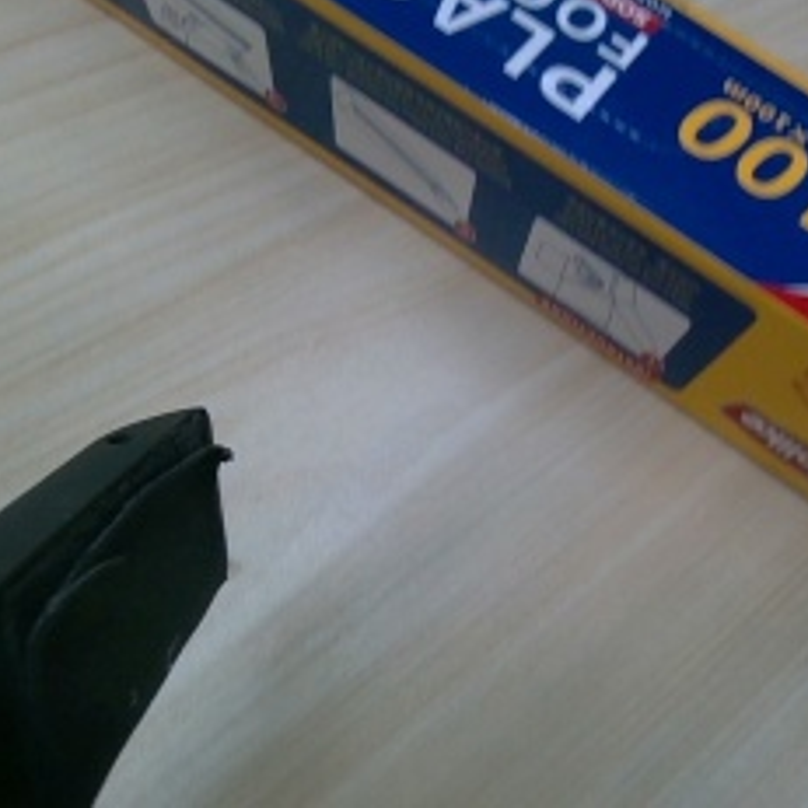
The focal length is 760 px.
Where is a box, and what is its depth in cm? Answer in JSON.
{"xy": [778, 264], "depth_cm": 13.4}
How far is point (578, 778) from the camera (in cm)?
14.5
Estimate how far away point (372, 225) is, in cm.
18.2
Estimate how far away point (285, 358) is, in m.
0.17
